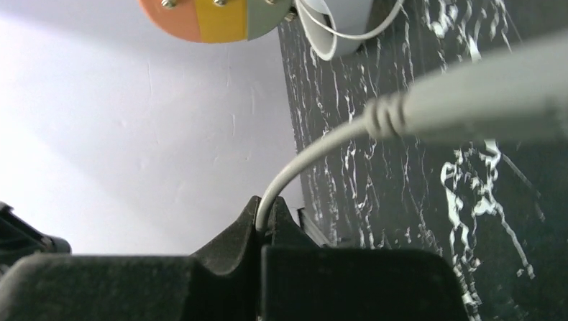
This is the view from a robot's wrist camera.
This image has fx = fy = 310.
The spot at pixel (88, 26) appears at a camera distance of 72.8 cm.
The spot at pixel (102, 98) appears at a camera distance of 75.5 cm.
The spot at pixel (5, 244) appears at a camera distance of 35.7 cm.
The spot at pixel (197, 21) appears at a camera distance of 50.7 cm.
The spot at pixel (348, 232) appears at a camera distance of 50.1 cm.
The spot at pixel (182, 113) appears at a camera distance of 79.4 cm.
